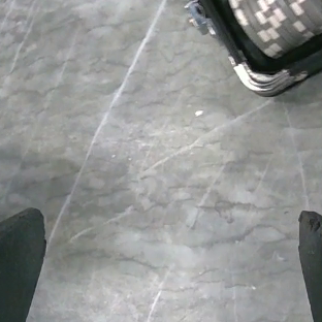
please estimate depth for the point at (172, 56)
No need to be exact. About 254 mm.
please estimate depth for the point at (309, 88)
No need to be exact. About 229 mm.
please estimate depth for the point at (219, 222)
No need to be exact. About 244 mm.
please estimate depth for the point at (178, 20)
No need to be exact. About 254 mm.
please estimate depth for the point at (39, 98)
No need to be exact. About 282 mm.
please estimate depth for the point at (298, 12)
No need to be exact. About 190 mm.
